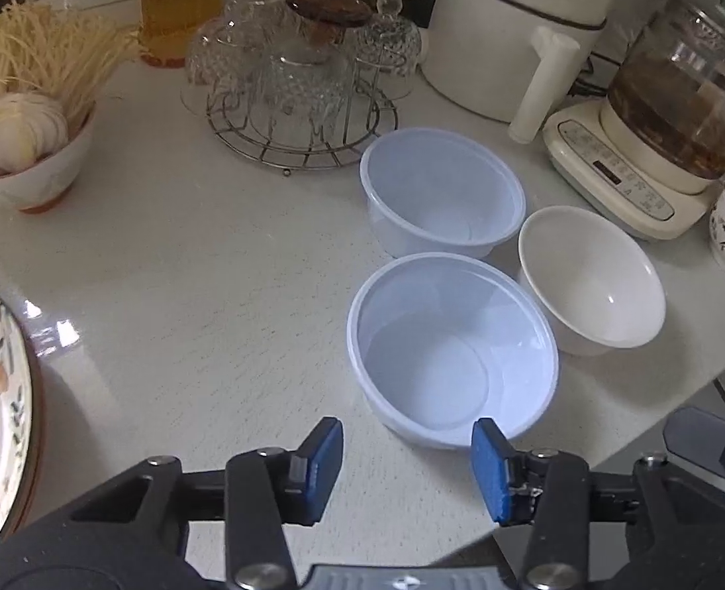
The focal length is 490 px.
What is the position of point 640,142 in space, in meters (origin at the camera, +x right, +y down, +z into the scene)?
(0.269, -0.154, 0.418)

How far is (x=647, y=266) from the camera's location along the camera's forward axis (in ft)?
1.09

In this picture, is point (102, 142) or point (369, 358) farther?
point (102, 142)

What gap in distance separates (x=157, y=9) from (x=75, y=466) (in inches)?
16.68

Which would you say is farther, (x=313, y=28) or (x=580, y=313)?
(x=580, y=313)

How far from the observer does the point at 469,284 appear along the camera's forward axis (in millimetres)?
305

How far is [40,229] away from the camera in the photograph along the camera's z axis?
1.047 feet

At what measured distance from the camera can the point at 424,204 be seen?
37.4 centimetres

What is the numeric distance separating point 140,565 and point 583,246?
371 millimetres

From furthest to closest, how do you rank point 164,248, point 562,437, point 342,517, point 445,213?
point 445,213
point 164,248
point 562,437
point 342,517

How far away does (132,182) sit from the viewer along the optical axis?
35.8cm

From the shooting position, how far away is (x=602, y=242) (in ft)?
1.16

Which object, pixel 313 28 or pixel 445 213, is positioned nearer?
pixel 313 28

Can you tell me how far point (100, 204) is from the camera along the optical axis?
34.0 centimetres

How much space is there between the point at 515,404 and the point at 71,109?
0.35 metres

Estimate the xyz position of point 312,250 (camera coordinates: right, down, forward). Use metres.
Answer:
(-0.035, -0.031, 0.347)

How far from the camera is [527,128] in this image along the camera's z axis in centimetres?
42.7

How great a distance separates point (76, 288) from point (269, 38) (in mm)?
216

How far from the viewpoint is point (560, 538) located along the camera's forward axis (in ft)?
0.21

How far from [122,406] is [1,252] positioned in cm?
17.1

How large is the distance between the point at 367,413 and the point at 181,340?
4.78 inches

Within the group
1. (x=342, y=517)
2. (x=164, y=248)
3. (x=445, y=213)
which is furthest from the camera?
(x=445, y=213)

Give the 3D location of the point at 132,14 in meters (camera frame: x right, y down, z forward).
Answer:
(-0.278, -0.329, 0.473)
